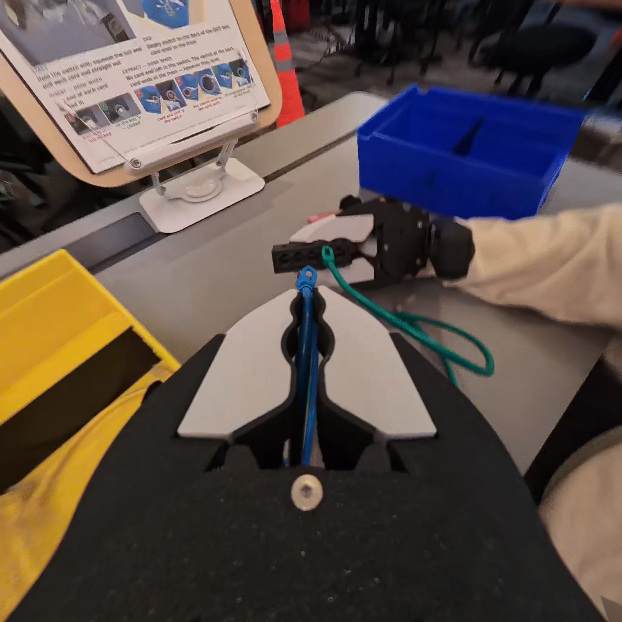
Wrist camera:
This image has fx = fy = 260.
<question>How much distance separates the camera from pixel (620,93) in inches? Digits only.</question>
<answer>70.1</answer>
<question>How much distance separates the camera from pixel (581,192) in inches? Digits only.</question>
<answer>17.8</answer>
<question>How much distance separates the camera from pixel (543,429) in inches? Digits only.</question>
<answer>10.5</answer>
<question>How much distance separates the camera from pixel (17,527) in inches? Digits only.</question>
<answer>8.9</answer>
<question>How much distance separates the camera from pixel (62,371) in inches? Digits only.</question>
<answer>13.1</answer>
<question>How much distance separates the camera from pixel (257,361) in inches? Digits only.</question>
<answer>3.3</answer>
